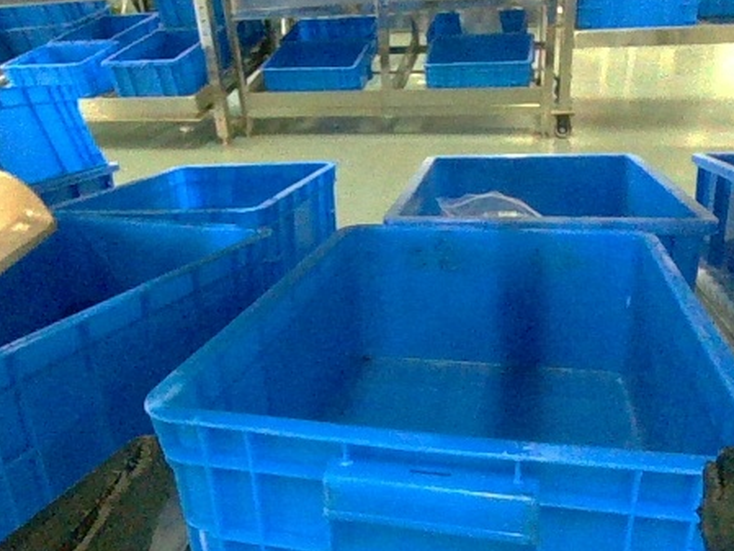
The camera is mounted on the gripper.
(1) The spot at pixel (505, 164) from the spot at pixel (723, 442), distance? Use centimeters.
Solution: About 78.6 centimeters apart.
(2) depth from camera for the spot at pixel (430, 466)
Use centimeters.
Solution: I'd say 31.3 centimeters.
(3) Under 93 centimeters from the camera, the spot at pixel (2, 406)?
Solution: Yes
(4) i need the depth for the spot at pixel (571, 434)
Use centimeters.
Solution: The depth is 60.1 centimeters.
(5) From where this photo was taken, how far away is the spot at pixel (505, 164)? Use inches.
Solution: Looks like 42.5 inches.
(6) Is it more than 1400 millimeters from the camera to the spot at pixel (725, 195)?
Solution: No
